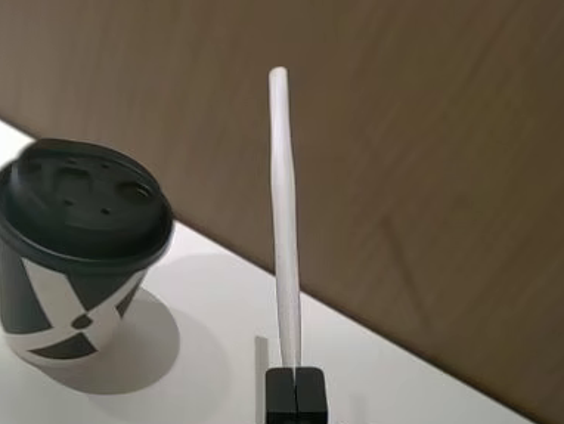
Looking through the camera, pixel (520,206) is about 38 centimeters away.
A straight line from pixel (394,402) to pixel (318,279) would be 11 centimeters long.
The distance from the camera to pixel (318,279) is 45 centimeters.
